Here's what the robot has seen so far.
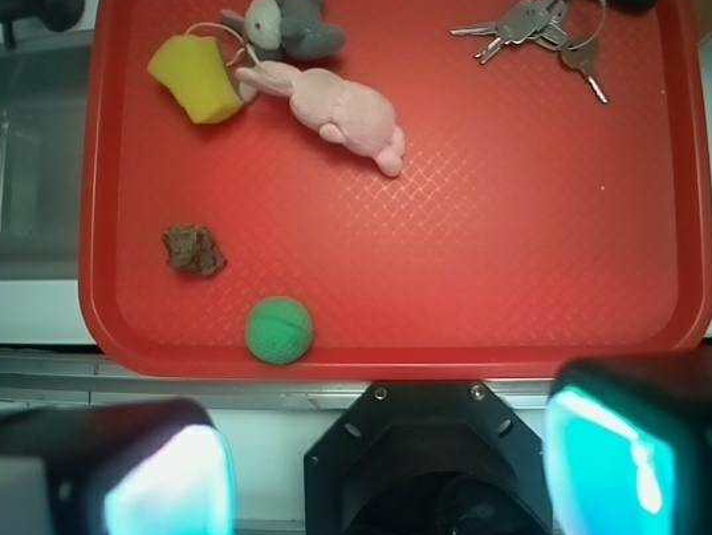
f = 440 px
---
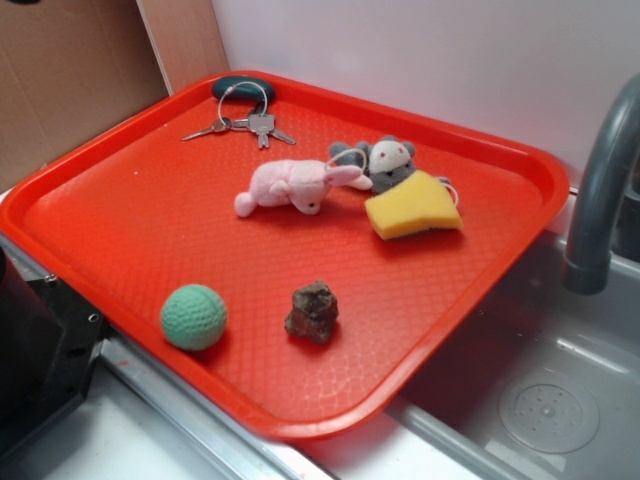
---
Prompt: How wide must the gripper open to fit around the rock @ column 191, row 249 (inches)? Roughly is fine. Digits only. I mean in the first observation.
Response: 1

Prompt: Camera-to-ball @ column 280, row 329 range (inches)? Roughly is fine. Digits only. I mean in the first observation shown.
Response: 10

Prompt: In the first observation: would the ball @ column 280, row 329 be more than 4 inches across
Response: no

